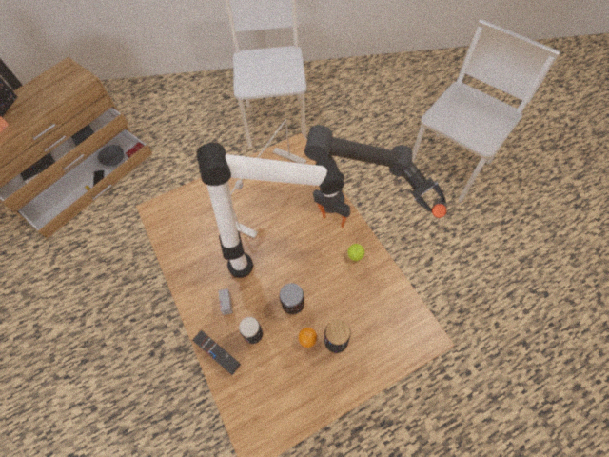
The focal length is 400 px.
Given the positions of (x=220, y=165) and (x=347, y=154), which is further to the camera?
(x=347, y=154)

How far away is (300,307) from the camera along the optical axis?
140.9 cm

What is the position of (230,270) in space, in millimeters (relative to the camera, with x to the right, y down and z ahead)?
(-279, 160, 1505)

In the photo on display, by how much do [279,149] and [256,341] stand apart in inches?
33.95

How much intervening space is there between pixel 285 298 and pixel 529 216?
1.83 m

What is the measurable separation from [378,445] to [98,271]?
1.82m

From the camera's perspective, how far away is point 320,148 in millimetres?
1312

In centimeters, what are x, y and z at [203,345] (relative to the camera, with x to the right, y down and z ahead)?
(-34.9, 40.2, 137.0)

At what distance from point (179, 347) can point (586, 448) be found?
2.05m

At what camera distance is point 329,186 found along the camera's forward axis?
3.778 feet

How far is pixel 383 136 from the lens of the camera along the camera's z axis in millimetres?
2784

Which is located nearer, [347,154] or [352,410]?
[347,154]

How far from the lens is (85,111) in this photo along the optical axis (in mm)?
2433

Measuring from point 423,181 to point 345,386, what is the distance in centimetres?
79.9

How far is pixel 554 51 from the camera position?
1908 mm

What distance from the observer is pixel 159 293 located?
7.488 ft

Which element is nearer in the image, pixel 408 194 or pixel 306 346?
pixel 306 346

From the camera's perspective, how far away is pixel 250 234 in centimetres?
160.2

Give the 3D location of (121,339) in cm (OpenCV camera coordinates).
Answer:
(-99.8, 60.4, 216.4)

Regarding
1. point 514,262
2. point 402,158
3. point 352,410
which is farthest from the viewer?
point 514,262

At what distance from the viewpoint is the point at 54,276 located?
7.723 feet

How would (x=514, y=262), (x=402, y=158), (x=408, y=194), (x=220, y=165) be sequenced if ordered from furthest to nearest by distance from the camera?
(x=408, y=194)
(x=514, y=262)
(x=402, y=158)
(x=220, y=165)

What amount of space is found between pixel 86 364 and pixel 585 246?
113.83 inches
